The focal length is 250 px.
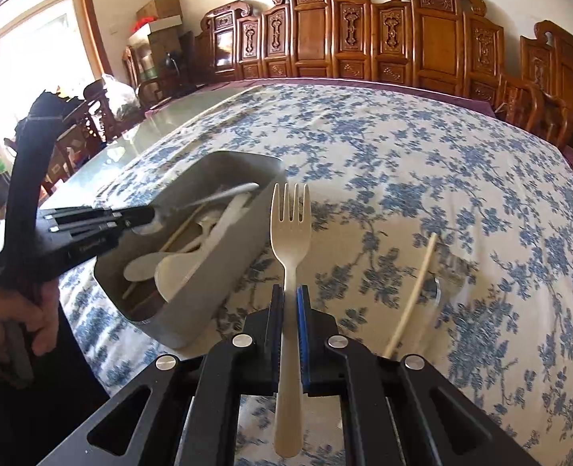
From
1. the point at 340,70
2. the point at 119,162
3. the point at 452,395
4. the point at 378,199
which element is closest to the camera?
the point at 452,395

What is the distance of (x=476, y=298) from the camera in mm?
162

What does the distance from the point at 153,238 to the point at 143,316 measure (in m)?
0.089

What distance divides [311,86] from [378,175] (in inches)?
20.17

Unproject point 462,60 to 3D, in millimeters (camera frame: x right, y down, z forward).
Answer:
(829, -821, 715)

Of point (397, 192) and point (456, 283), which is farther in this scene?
point (397, 192)

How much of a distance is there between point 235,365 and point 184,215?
24.8cm

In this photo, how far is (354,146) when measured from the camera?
1.145 feet

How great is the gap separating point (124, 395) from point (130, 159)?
23.94 inches

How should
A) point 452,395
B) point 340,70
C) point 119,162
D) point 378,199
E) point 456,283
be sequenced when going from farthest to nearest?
point 340,70 > point 119,162 > point 378,199 > point 456,283 > point 452,395

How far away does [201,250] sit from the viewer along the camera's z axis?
0.723 ft

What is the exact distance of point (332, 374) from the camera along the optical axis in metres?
0.068

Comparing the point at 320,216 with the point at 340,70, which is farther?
the point at 340,70

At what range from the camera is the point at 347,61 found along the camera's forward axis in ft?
3.464

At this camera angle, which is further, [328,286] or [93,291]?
[93,291]

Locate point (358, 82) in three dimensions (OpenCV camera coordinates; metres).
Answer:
(0.359, -0.757, 1.029)

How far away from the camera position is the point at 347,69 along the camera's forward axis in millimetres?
1085

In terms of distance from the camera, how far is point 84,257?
0.120 meters

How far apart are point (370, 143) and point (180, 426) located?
389 millimetres

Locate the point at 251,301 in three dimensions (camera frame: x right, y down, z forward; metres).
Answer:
(-0.030, 0.058, 0.203)

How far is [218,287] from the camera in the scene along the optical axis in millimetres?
193

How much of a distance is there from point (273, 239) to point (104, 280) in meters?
0.182

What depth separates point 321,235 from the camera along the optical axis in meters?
0.241
